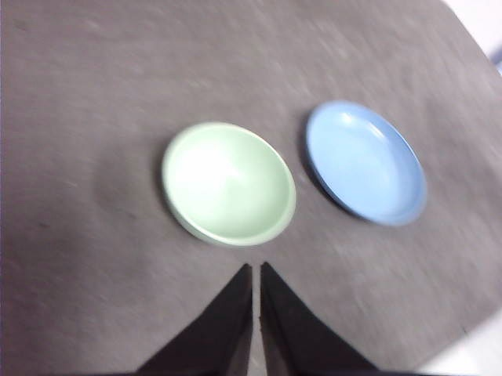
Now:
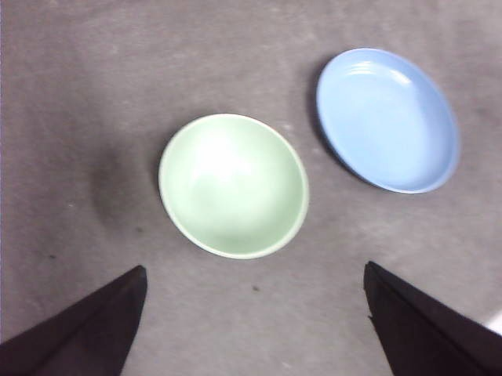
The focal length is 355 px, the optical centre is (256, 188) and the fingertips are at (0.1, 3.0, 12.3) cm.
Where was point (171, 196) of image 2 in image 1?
[171, 183]
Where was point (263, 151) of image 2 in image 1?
[257, 163]
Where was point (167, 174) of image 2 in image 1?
[172, 164]
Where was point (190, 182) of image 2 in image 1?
[192, 175]
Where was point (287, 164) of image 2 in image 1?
[278, 175]
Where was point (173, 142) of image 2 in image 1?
[181, 137]
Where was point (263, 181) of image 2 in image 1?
[254, 189]
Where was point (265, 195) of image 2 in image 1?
[255, 198]
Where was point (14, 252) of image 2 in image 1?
[9, 216]
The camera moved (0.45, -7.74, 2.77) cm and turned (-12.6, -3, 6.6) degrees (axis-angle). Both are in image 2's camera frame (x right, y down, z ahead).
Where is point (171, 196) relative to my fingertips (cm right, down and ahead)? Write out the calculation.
Match in image 1: (171, 183)
Lens distortion: small
Corrected for the turn = (171, 183) rotated by (12.6, 3, -6.6) degrees = (184, 113)
Disparity in y = 113 - 196 = -83 px
Pixels from centre = 113 - 188 = -75 px
Depth = (focal length · move down - pixels from centre · move ahead) / disparity = (355 · (-7.74) - (-75) · 2.77) / (-83) = (-2747.7 - (-207.75)) / (-83) = -2539.95 / (-83) = 30.6 cm
Right of the camera = (x - centre x) · depth / focal length = (171 - 256) · 30.6 / 355 = -7.3 cm
Down from the camera = (y - centre y) · depth / focal length = (196 - 188) · 30.6 / 355 = 0.7 cm
From the fingertips = (right, down, depth) - fingertips = (-7.3, 0.7, 30.6) - (0.1, 3.0, 12.3) = (-7.4, -2.3, 18.3) cm
Would the fingertips close on that exact spot? no
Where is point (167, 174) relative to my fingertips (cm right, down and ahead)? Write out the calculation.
Match in image 1: (172, 164)
Lens distortion: small
Corrected for the turn = (172, 164) rotated by (12.6, 3, -6.6) degrees = (182, 93)
Disparity in y = 93 - 174 = -81 px
Pixels from centre = 93 - 188 = -95 px
Depth = (focal length · move down - pixels from centre · move ahead) / disparity = (355 · (-7.74) - (-95) · 2.77) / (-81) = (-2747.7 - (-263.15)) / (-81) = -2484.55 / (-81) = 30.7 cm
Right of the camera = (x - centre x) · depth / focal length = (167 - 256) · 30.7 / 355 = -7.7 cm
Down from the camera = (y - centre y) · depth / focal length = (174 - 188) · 30.7 / 355 = -1.2 cm
From the fingertips = (right, down, depth) - fingertips = (-7.7, -1.2, 30.7) - (0.1, 3.0, 12.3) = (-7.8, -4.2, 18.4) cm
Would the fingertips close on that exact spot? no
